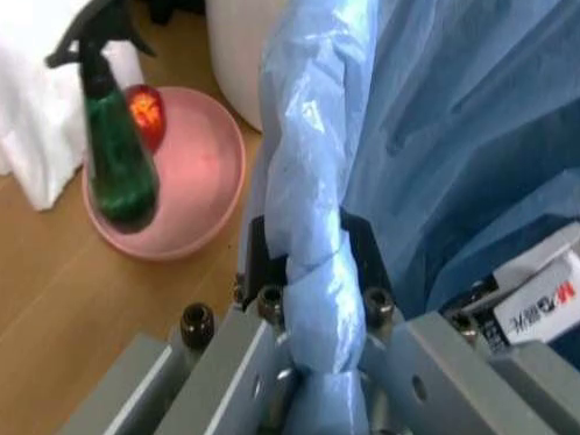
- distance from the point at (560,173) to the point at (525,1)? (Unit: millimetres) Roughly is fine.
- 79 mm
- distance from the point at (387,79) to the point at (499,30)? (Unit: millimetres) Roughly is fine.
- 51 mm
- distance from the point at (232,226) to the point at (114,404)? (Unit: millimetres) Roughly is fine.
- 429 mm
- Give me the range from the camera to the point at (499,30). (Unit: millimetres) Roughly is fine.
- 171 mm
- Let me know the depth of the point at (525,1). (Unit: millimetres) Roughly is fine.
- 163 mm
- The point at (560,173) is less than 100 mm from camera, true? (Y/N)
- N
